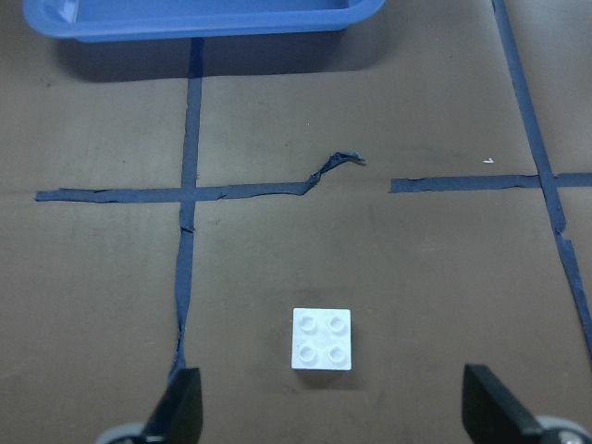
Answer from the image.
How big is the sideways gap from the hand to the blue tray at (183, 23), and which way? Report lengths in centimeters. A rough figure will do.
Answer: left by 9 centimeters
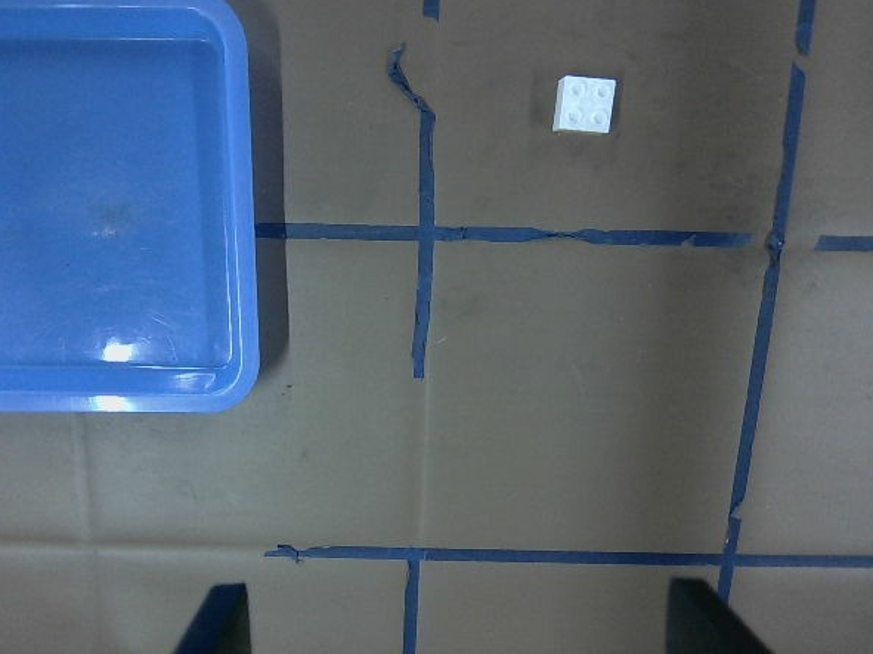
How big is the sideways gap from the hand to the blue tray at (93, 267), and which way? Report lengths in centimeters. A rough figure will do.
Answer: left by 23 centimeters
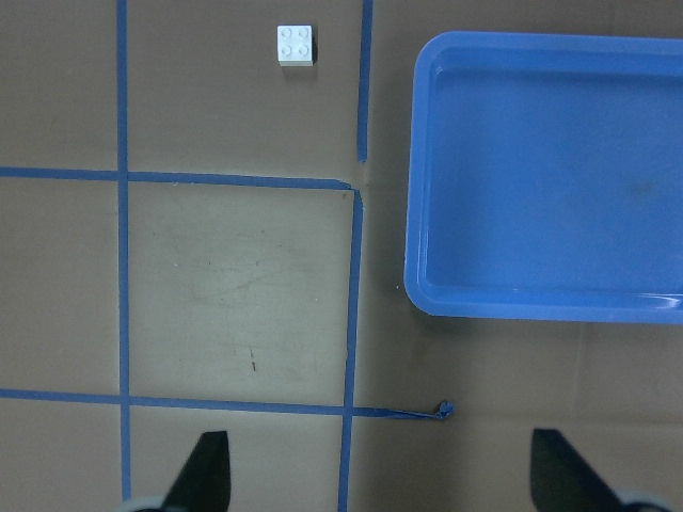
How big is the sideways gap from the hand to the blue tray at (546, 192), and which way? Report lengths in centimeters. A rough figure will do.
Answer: right by 19 centimeters
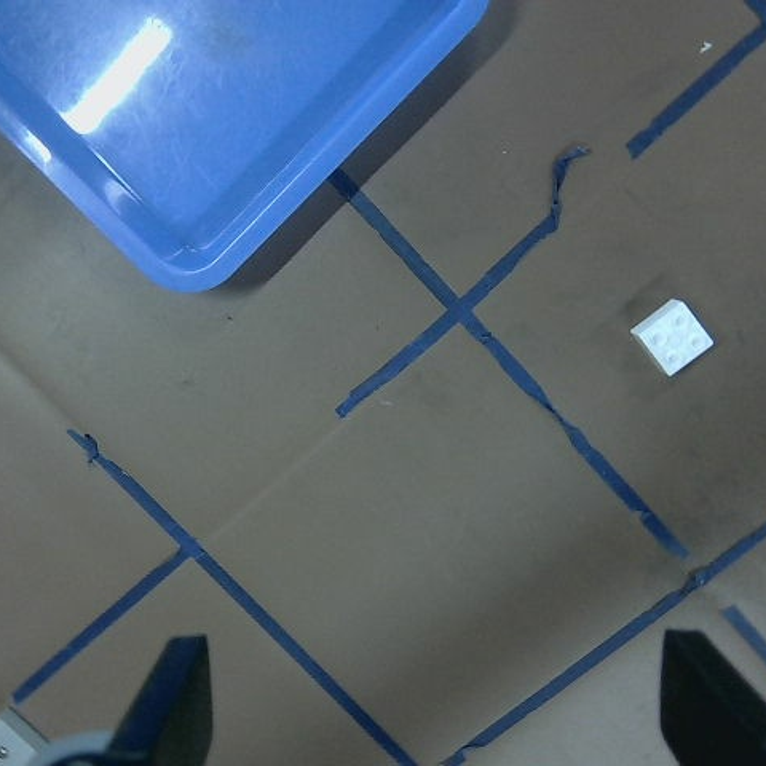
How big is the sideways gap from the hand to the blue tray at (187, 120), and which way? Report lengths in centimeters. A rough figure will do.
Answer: left by 13 centimeters
